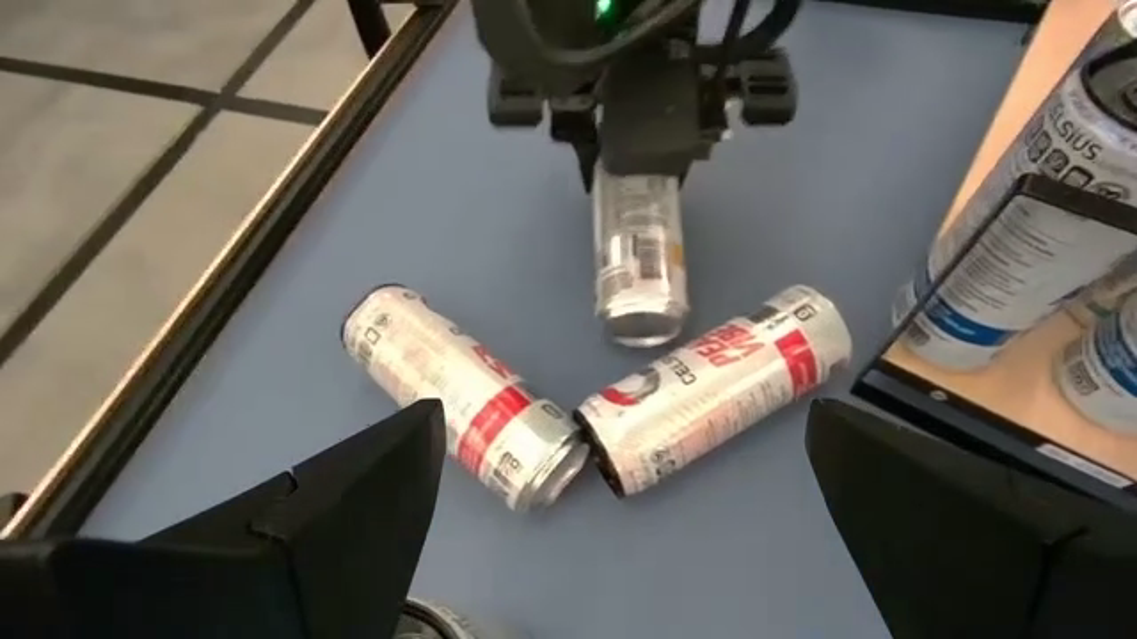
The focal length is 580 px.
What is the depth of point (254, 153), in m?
1.64
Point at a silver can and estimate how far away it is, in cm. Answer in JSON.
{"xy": [636, 228], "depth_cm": 35.2}
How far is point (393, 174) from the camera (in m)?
0.48
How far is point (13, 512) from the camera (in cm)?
32.4
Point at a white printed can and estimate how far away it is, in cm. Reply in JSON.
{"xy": [1043, 251], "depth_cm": 21.9}
